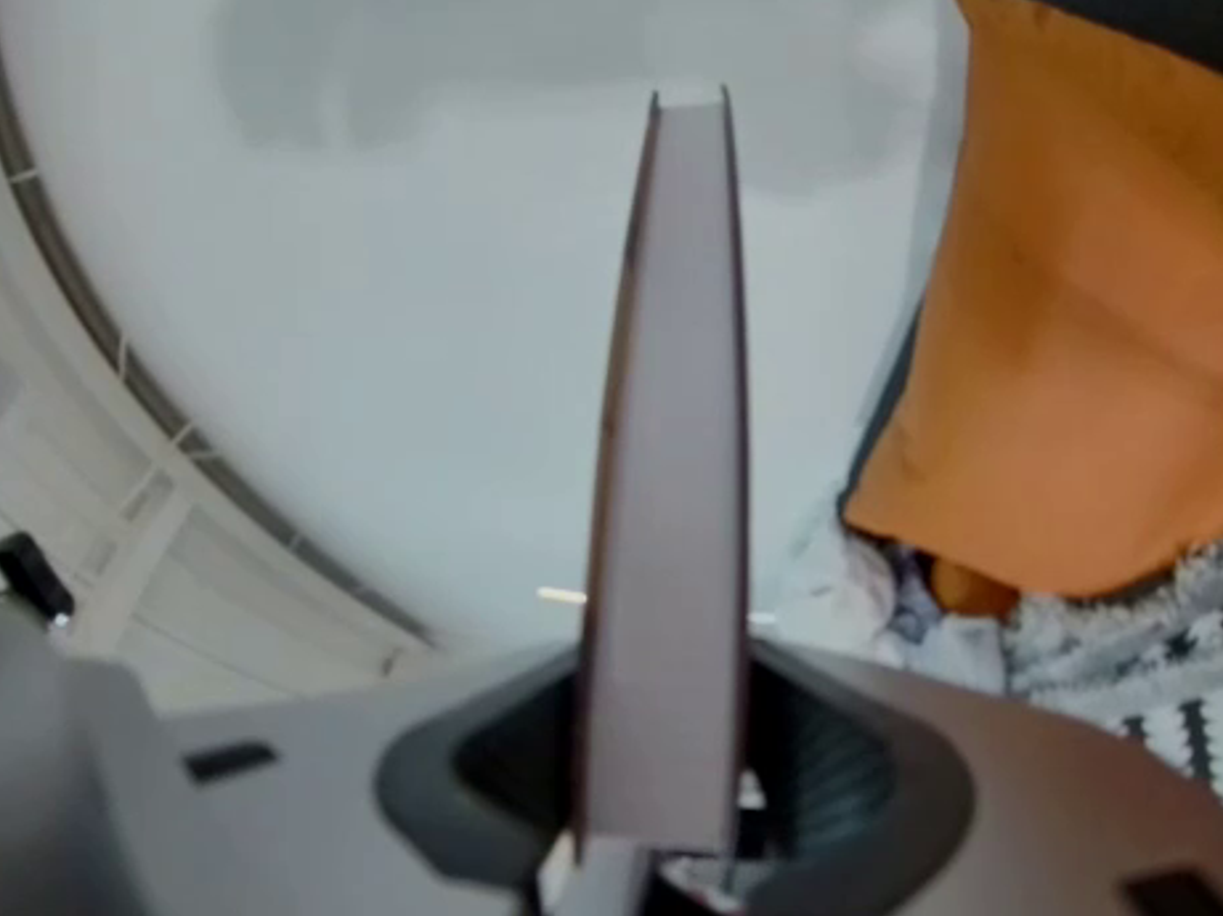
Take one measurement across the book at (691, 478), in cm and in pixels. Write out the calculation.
True size ≈ 3.9 cm
Opposite edges: (597, 475), (746, 481)
Size in pixels = √((746 − 597)² + (481 − 475)²) = 149 px
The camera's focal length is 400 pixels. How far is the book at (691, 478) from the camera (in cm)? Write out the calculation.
Distance from the camera = focal length × true size ÷ size in pixels = 400 × 3.9 ÷ 149 = 10.5 cm
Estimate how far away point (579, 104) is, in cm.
29.6
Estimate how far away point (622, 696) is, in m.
0.089
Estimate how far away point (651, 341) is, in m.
0.115
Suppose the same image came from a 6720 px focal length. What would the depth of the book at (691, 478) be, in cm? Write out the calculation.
Distance from the camera = focal length × true size ÷ size in pixels = 6720 × 3.9 ÷ 149 = 175.9 cm
